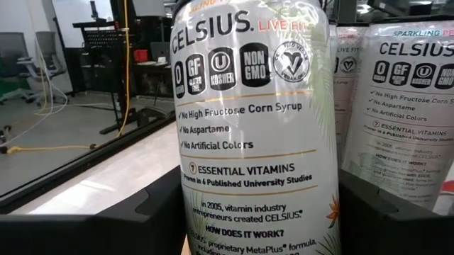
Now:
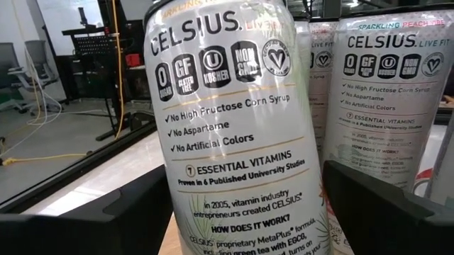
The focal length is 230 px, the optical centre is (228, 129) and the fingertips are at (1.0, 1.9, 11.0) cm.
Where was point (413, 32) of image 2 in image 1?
[452, 41]
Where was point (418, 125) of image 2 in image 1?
[449, 137]
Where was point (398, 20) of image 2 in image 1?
[438, 28]
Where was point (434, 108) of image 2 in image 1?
out of view
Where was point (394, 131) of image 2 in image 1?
[423, 142]
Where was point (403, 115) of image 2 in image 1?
[434, 127]
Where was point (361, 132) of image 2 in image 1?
[387, 142]
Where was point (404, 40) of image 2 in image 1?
[444, 49]
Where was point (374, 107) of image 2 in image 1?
[403, 116]
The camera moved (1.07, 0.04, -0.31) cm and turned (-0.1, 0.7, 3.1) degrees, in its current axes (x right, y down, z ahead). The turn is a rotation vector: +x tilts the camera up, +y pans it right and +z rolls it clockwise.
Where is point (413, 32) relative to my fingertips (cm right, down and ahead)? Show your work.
Same point in image 1: (452, 41)
Lens distortion: small
With the camera's turn undone = (452, 41) rotated by (0.1, -0.7, -3.1) degrees = (442, 30)
Shift in x = 442 − 413 = 29 px
Pixels from centre = 442 − 228 = 214 px
Depth = (focal length × move right − pixels from centre × move ahead) / shift = (230 × 1.07 − 214 × (-0.31)) / 29 = (246.1 − (-66.34)) / 29 = 312.44 / 29 = 10.8 cm
Right of the camera = (x − centre x) × depth / focal length = (413 − 228) × 10.8 / 230 = 8.7 cm
Down from the camera = (y − centre y) × depth / focal length = (32 − 129) × 10.8 / 230 = -4.6 cm
Offset = (right, down, depth) − fingertips = (8.7, -4.6, 10.8) − (1.0, 1.9, 11.0) = (7.7, -6.5, -0.2) cm
Is that point where the fingertips would close? no
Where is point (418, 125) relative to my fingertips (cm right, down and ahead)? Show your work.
Same point in image 1: (449, 137)
Lens distortion: small
With the camera's turn undone = (449, 137) rotated by (0.1, -0.7, -3.1) degrees = (444, 125)
Shift in x = 444 − 418 = 26 px
Pixels from centre = 444 − 228 = 216 px
Depth = (focal length × move right − pixels from centre × move ahead) / shift = (230 × 1.07 − 216 × (-0.31)) / 26 = (246.1 − (-66.96)) / 26 = 313.06 / 26 = 12.0 cm
Right of the camera = (x − centre x) × depth / focal length = (418 − 228) × 12.0 / 230 = 9.9 cm
Down from the camera = (y − centre y) × depth / focal length = (125 − 129) × 12.0 / 230 = -0.2 cm
Offset = (right, down, depth) − fingertips = (9.9, -0.2, 12.0) − (1.0, 1.9, 11.0) = (8.9, -2.1, 1.0) cm
Is that point where the fingertips would close? no
